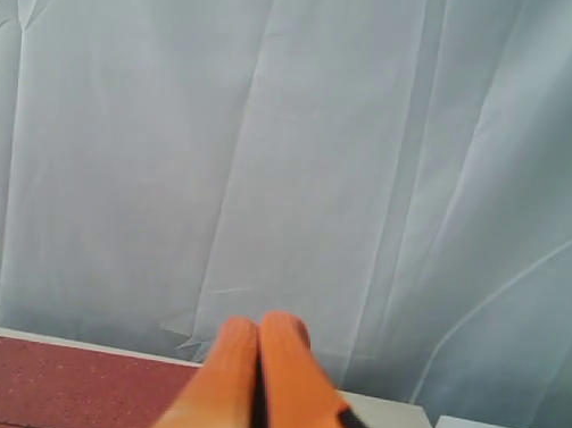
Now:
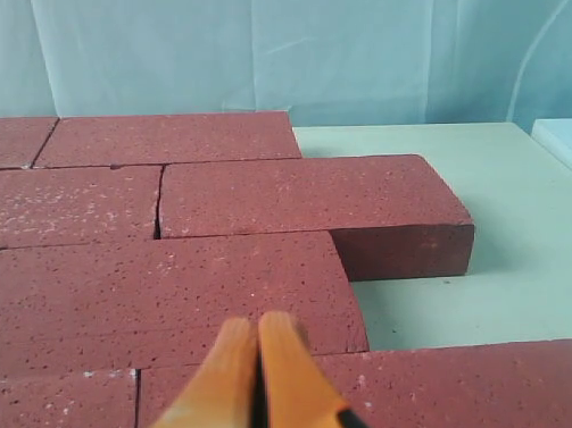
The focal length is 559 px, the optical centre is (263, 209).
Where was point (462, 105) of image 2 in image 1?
[381, 371]
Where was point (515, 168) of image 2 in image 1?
out of view
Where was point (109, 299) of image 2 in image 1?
out of view
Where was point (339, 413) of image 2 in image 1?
on the gripper
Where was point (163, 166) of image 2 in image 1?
out of view
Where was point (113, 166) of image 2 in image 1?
[28, 425]
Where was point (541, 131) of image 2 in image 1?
[445, 424]
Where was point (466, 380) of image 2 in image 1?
out of view
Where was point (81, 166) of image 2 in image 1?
out of view
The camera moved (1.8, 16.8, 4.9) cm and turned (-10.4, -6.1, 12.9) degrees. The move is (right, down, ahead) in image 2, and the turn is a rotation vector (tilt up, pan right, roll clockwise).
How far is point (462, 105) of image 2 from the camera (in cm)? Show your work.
Same point in image 1: (381, 371)
Lens distortion: small
Corrected for the turn = (381, 371) rotated by (10.4, 6.1, -12.9) degrees = (462, 233)
Disparity in y = 233 - 105 = 128 px
Pixels from centre = 233 - 209 = 24 px
Depth = (focal length × move down - pixels from centre × move ahead) / disparity = (559 × 16.8 - 24 × 4.9) / 128 = (9391.2 - 117.6) / 128 = 9273.6 / 128 = 72.5 cm
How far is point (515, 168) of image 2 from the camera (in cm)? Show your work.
Same point in image 1: out of view, so can't triangulate
Depth by eye ≈ 60.0 cm
